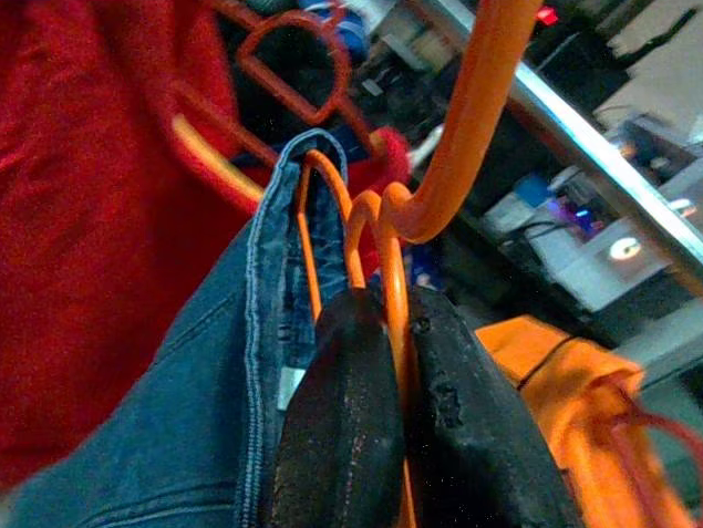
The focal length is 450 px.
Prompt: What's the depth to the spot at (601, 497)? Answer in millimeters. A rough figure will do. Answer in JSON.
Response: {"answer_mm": 256}

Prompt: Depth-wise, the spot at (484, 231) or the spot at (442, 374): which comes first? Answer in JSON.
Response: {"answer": "spot at (442, 374)"}

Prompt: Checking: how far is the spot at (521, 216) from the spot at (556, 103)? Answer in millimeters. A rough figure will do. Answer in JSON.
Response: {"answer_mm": 970}

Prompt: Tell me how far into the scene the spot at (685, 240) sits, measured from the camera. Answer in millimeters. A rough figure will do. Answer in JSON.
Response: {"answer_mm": 230}

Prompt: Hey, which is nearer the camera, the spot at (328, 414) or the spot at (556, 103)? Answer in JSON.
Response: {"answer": "spot at (328, 414)"}

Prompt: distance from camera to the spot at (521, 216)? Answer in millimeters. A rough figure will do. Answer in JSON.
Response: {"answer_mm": 1166}

